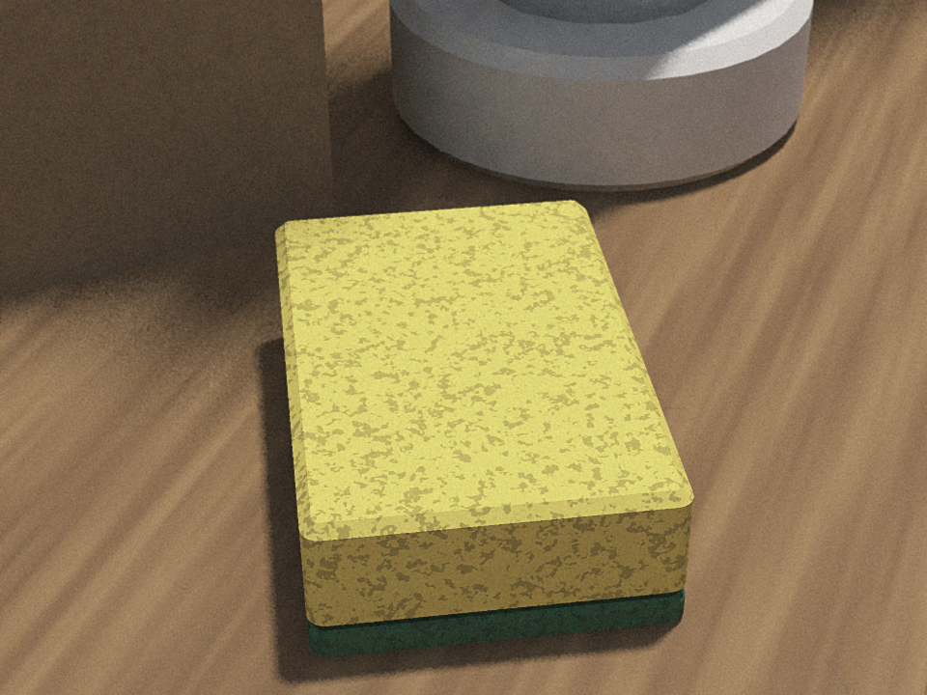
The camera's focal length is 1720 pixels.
What distance is the sponge at pixel (473, 432) from the camera at?
Answer: 28.7 cm
Estimate how far from the lens the spot at (510, 323) is.
Answer: 31.4 cm
How far apart are the sponge at pixel (473, 432) and the spot at (330, 21) in real space, point to point?
Answer: 23.6 cm
How far off is the spot at (844, 321) from whoever took this picture?
Answer: 36.4 cm
Not the pixel distance, the real one: how far is the spot at (95, 137) from the spot at (844, 321)?
Answer: 16.3 cm
Along the viewing direction, how far away is the spot at (95, 137)?
Answer: 36.3 cm
Estimate the distance from the camera to the spot at (788, 157).
Answer: 42.3 cm
Need the farther of the spot at (134, 225) and the spot at (330, 21) from the camera.
Answer: the spot at (330, 21)
